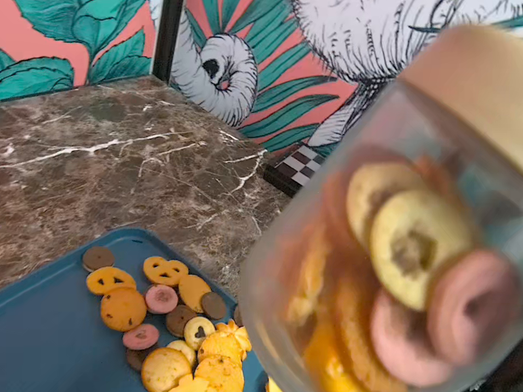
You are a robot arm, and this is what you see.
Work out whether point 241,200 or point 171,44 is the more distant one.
point 171,44
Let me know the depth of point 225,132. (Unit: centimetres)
71.5 cm
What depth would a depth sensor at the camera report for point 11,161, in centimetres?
45.7 cm
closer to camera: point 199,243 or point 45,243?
point 45,243
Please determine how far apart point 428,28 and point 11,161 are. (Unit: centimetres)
61.4 cm
